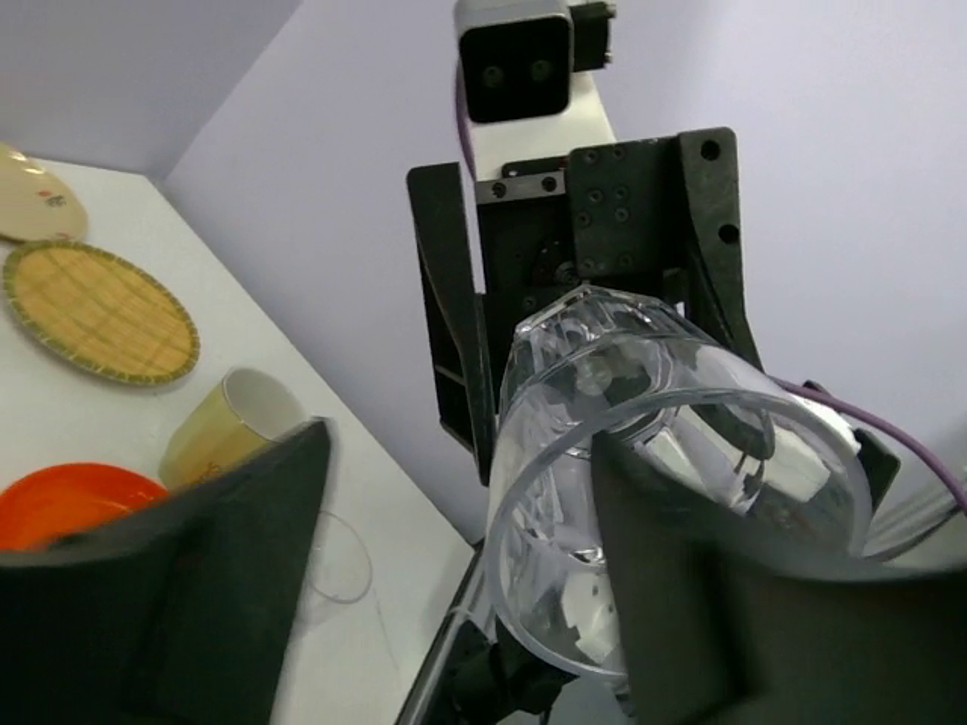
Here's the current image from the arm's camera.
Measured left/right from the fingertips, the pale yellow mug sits nineteen centimetres left.
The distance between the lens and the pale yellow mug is forty-eight centimetres.
